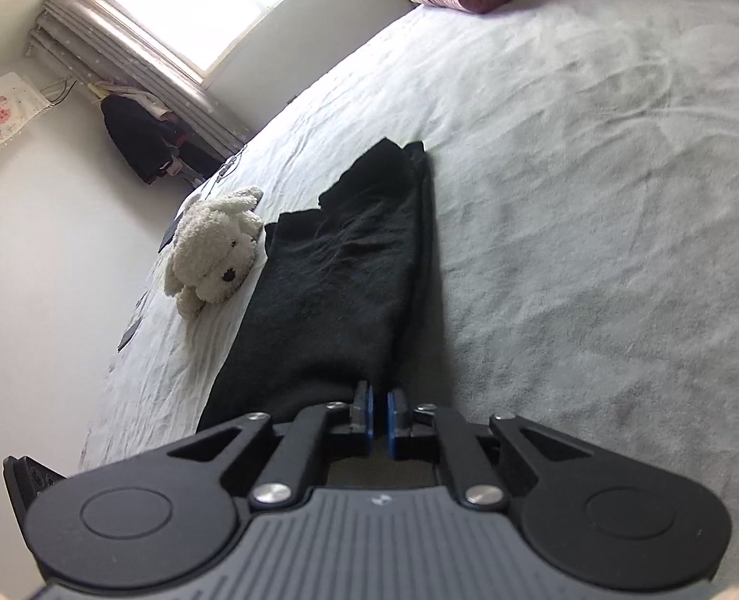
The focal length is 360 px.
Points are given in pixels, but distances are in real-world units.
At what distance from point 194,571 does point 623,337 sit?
17.8 centimetres

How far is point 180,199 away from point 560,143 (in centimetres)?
269.2

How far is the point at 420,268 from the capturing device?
25.2 centimetres

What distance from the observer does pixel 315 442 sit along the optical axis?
79 millimetres

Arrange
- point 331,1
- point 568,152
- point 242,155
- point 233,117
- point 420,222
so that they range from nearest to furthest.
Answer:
point 568,152 → point 420,222 → point 242,155 → point 331,1 → point 233,117

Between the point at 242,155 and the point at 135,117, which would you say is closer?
the point at 242,155

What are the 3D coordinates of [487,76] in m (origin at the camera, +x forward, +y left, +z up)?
(0.356, -0.139, 0.268)

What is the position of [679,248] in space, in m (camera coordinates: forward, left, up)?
(0.134, -0.160, 0.027)

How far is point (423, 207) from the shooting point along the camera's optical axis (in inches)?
11.48

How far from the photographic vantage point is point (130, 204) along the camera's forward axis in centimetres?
196.7

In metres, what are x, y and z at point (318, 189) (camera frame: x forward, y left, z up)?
(0.487, 0.071, 0.155)

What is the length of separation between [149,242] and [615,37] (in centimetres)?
245.2

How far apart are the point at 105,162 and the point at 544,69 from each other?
2.631m

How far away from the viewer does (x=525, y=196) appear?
0.229 meters

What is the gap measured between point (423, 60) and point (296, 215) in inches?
15.84

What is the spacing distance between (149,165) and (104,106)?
25.42 inches

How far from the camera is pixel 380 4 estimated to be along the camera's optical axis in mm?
1657

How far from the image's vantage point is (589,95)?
0.748 ft

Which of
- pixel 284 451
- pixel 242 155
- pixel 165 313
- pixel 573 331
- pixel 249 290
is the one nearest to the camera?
pixel 284 451

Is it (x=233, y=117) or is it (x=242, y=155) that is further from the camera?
(x=233, y=117)

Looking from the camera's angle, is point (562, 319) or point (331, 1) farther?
point (331, 1)

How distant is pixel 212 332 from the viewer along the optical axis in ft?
1.550

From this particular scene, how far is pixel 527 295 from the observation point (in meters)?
0.190
